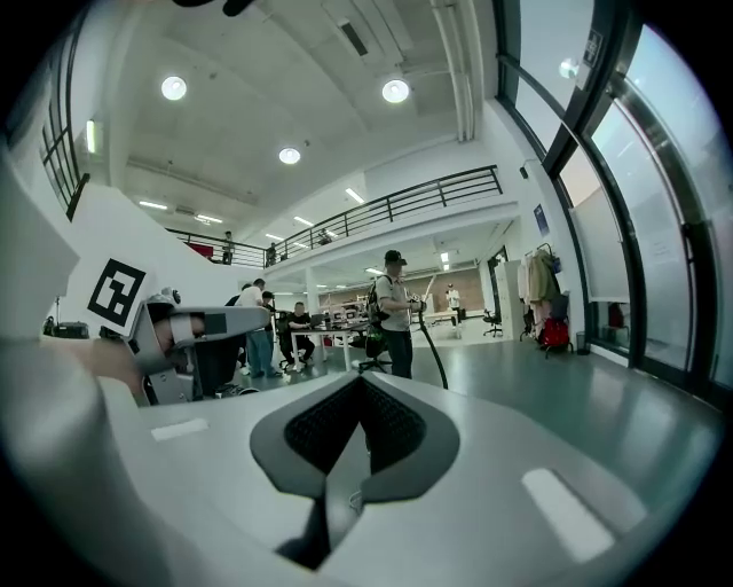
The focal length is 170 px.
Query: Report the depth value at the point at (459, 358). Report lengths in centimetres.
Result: 237.1 centimetres
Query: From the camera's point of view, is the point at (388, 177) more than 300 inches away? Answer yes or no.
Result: no
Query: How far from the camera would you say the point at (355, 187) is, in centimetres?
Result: 549.8 centimetres
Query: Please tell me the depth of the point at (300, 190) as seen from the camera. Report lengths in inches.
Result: 190.2 inches
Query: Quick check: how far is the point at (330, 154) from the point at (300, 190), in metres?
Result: 1.460 metres
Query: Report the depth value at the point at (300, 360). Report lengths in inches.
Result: 112.9 inches
